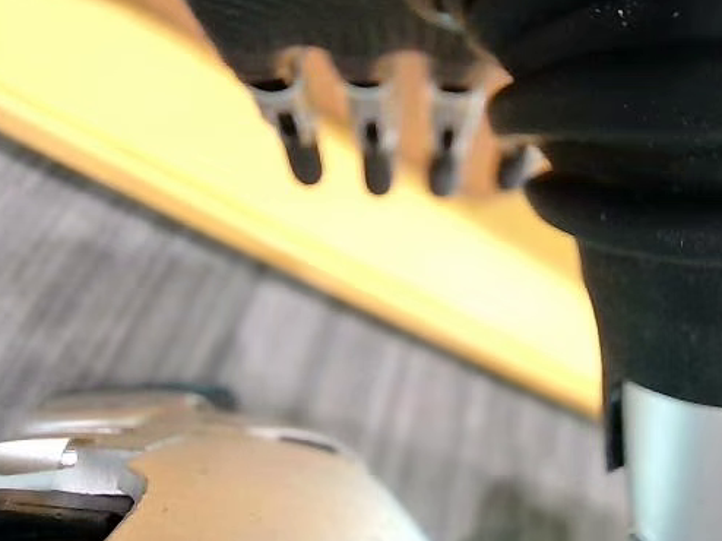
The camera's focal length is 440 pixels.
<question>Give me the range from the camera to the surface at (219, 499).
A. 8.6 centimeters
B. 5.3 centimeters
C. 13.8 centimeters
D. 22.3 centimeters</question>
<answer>A</answer>
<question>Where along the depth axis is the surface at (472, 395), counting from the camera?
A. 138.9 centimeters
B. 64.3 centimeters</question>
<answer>B</answer>
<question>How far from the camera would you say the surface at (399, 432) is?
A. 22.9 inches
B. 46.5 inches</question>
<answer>A</answer>
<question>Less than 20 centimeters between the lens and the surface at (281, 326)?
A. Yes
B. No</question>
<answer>B</answer>
